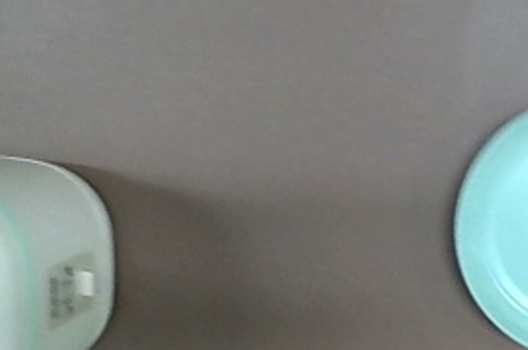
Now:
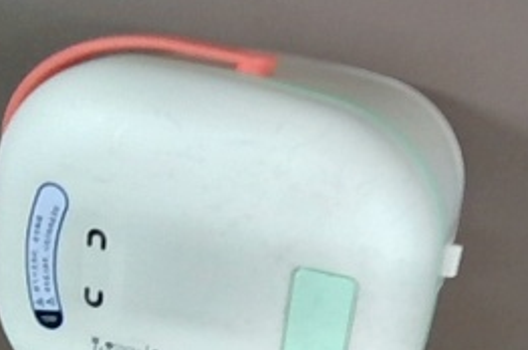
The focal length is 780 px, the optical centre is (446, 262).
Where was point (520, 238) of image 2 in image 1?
[172, 268]
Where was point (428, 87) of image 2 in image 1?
[80, 165]
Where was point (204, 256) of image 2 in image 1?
out of view
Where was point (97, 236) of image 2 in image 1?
out of view
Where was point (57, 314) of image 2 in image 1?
out of view
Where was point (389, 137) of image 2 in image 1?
out of view
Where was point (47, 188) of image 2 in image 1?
out of view
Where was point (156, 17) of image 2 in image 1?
out of view
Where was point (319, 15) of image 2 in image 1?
out of view
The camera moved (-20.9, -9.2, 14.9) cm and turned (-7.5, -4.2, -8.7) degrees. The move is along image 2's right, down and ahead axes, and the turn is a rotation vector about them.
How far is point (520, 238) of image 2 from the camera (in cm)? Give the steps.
In image 1: (172, 268)
Lens distortion: small
Without the rotation = (172, 268) rotated by (7.5, 4.2, 8.7) degrees = (242, 130)
Disparity in x = 242 − 520 = -278 px
Pixels from centre = 242 − 446 = -204 px
Depth = (focal length × move right − pixels from centre × move ahead) / disparity = (780 × (-20.9) − (-204) × 14.9) / (-278) = (-16302 − (-3039.6)) / (-278) = -13262.4 / (-278) = 47.7 cm
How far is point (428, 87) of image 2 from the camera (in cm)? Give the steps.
In image 1: (80, 165)
Lens distortion: small
Without the rotation = (80, 165) rotated by (7.5, 4.2, 8.7) degrees = (164, 13)
Disparity in x = 164 − 428 = -264 px
Pixels from centre = 164 − 446 = -282 px
Depth = (focal length × move right − pixels from centre × move ahead) / disparity = (780 × (-20.9) − (-282) × 14.9) / (-264) = (-16302 − (-4201.8)) / (-264) = -12100.2 / (-264) = 45.8 cm
